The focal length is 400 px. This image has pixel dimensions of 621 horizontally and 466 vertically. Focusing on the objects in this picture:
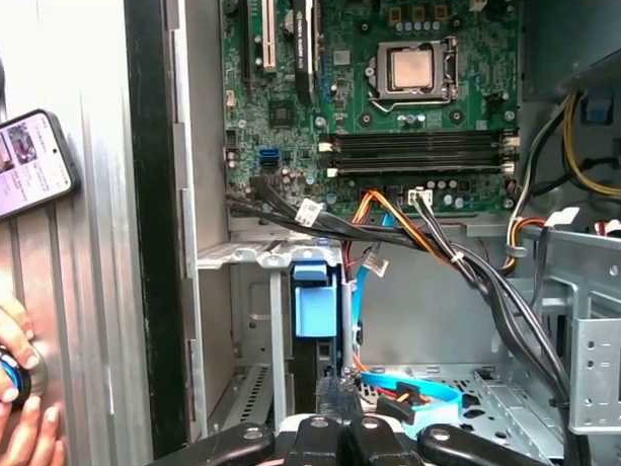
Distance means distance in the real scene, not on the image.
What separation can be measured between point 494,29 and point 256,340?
336 mm

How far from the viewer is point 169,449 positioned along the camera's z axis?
20.0 centimetres

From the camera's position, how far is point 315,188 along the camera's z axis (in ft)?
1.12

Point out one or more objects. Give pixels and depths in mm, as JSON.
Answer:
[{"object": "phone", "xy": [28, 162], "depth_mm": 359}]

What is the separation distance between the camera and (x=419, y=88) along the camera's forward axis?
328 mm

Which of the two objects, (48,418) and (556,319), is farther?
(48,418)

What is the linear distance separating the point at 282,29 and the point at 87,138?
0.660ft

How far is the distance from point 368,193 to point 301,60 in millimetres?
109

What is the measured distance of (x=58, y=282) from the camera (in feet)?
1.25

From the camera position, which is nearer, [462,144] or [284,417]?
[284,417]

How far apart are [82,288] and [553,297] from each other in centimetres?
43.2

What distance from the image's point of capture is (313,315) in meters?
0.21

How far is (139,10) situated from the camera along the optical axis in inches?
7.25

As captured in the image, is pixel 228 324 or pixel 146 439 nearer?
pixel 228 324

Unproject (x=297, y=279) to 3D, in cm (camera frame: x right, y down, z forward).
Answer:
(-0.7, 2.4, 20.5)

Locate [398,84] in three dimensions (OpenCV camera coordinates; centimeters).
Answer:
(7.2, -12.1, 32.7)

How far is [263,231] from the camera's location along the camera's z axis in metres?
0.36

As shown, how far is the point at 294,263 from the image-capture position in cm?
21.3
